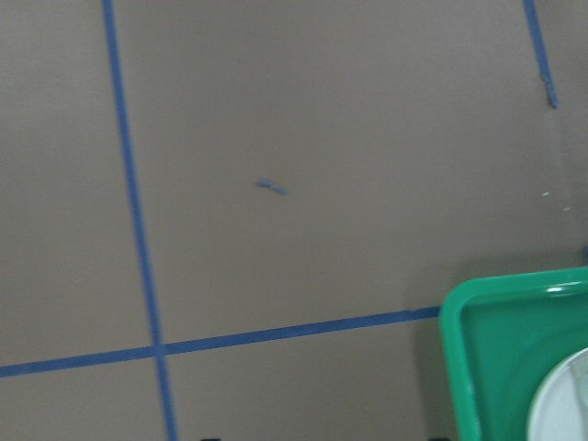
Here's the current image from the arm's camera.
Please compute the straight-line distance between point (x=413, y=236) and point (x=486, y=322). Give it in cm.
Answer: 10.0 cm
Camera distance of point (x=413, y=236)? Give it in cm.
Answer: 39.7 cm
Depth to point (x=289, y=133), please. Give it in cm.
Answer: 40.7 cm
